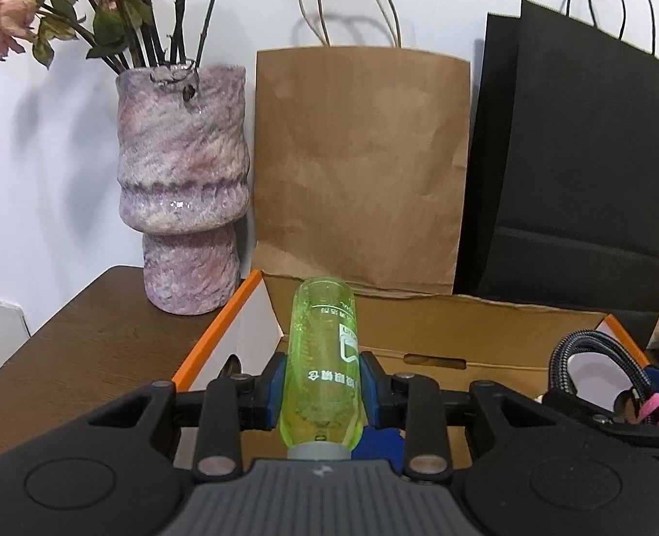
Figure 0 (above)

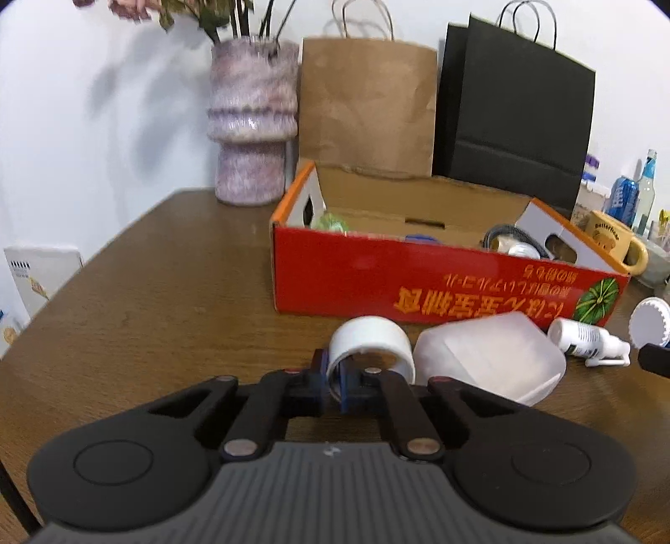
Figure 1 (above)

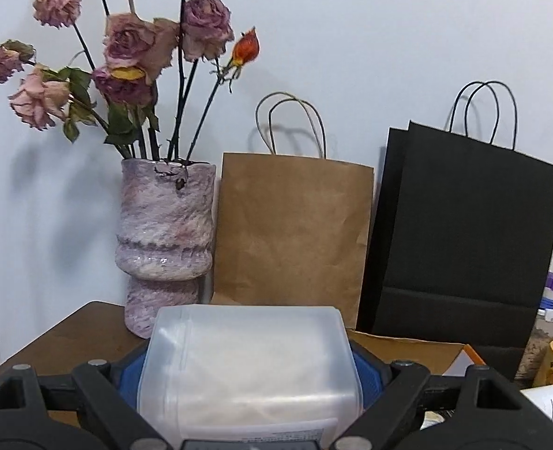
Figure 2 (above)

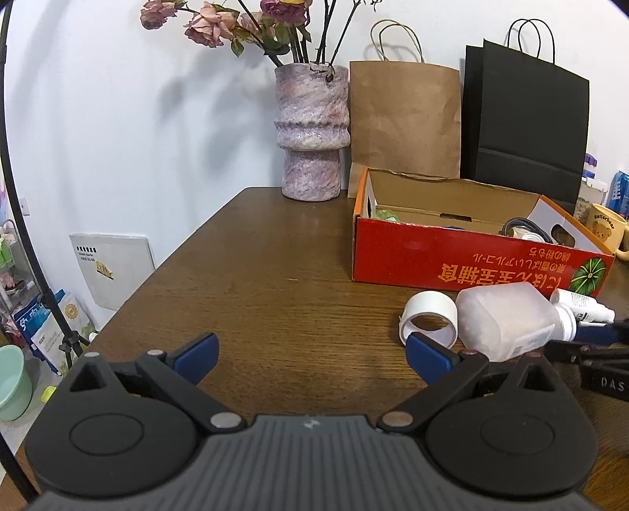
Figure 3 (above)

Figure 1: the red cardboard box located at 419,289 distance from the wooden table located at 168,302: 0.198 meters.
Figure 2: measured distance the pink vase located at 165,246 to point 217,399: 0.338 meters.
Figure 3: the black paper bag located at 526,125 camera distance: 0.369 meters.
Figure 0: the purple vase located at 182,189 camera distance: 0.284 meters.
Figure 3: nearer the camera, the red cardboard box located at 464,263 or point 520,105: The red cardboard box located at 464,263.
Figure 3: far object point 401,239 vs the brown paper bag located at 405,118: The brown paper bag located at 405,118.
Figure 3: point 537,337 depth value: 0.172 meters.
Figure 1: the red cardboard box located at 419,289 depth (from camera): 0.213 meters.
